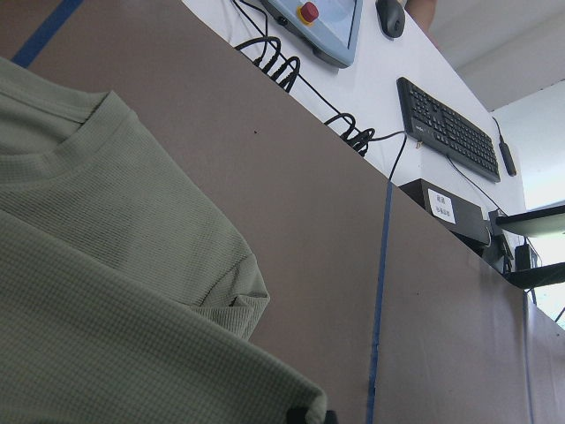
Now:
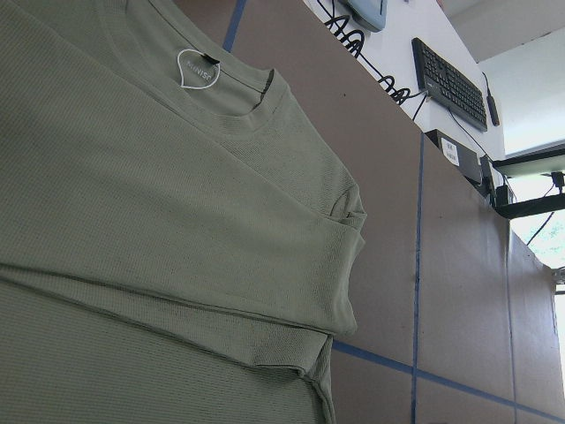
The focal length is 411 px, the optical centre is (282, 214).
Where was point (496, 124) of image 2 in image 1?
[512, 173]
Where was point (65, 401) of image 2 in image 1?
out of view
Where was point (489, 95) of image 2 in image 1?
[502, 142]
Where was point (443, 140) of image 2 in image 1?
[431, 191]
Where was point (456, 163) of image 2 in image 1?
[451, 220]
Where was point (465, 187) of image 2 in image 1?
[460, 252]
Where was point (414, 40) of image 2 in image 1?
[400, 80]
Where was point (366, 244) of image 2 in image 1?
[275, 343]
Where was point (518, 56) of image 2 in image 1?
[538, 102]
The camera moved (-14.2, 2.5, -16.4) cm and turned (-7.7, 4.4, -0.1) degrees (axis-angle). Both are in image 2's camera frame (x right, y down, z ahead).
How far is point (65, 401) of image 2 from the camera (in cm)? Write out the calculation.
Same point in image 1: out of view, so can't triangulate
Depth ≈ 24.8 cm
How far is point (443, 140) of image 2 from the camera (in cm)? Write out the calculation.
Same point in image 1: (431, 191)
Lens distortion: small
With the camera's turn undone = (431, 191) rotated by (7.7, -4.4, 0.1) degrees = (398, 136)
Disparity in x = 398 − 443 = -45 px
Pixels from centre = 398 − 282 = 116 px
Depth = (focal length × move right − pixels from centre × move ahead) ÷ disparity = (411 × (-14.2) − 116 × (-16.4)) ÷ (-45) = (-5836.2 − (-1902.4)) ÷ (-45) = -3933.8 ÷ (-45) = 87.4 cm
